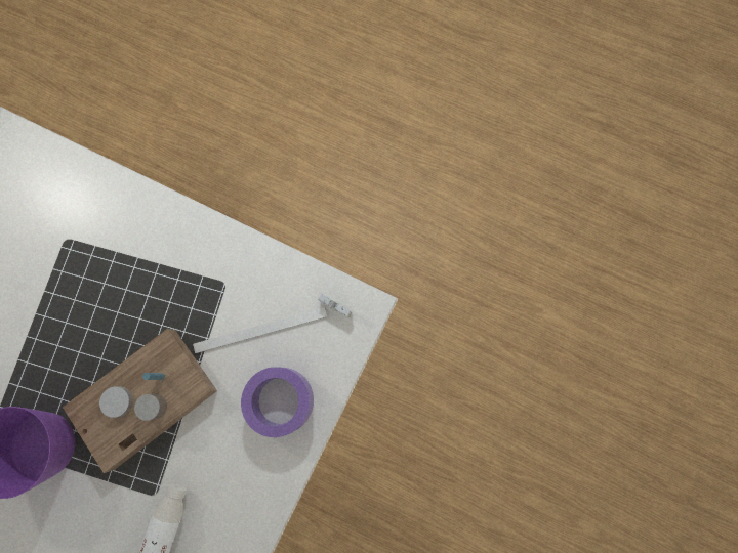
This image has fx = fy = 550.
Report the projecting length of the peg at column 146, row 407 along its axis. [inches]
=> About 1.2 inches
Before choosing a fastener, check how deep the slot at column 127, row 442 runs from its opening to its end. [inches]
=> About 1.0 inches
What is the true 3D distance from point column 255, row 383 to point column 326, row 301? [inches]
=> About 6.9 inches
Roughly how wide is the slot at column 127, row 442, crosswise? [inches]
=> About 0.5 inches
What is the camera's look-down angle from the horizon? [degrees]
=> About 79°
